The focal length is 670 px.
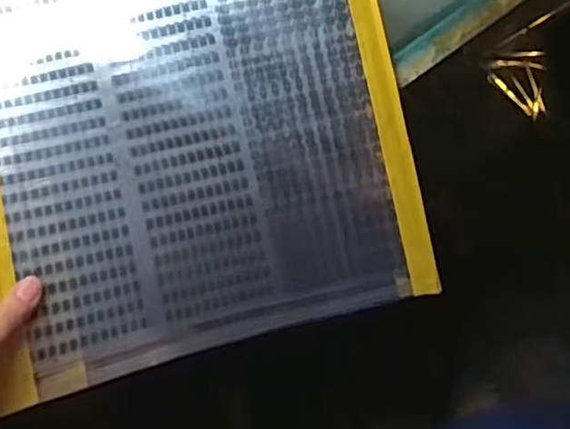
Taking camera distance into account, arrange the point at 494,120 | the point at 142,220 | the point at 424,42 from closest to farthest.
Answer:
the point at 424,42, the point at 142,220, the point at 494,120

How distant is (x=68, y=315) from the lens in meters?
0.518

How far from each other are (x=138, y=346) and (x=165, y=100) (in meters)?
0.178

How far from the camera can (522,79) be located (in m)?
1.235

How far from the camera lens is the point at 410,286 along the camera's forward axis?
0.509 meters

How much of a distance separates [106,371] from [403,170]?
9.96 inches

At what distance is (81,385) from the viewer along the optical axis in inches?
20.29

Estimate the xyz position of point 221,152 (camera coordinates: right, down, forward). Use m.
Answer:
(-0.046, -0.048, 0.510)

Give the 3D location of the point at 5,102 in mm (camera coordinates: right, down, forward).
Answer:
(-199, -84, 512)

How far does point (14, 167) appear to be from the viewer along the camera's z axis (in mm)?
516

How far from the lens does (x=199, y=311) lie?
0.531 meters

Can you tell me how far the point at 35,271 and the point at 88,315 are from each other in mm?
48

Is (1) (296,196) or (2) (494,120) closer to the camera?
(1) (296,196)

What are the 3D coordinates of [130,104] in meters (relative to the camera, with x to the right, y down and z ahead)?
(-0.113, -0.083, 0.511)

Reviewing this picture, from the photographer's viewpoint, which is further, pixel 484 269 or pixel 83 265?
pixel 484 269

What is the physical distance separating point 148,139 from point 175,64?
0.196ft

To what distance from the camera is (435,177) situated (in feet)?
4.547

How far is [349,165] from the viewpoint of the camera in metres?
0.496

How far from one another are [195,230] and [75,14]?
183 millimetres

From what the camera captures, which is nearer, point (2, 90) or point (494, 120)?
point (2, 90)

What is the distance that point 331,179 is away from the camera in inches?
19.67

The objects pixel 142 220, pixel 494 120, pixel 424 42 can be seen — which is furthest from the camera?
pixel 494 120

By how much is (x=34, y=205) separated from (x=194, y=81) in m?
0.144
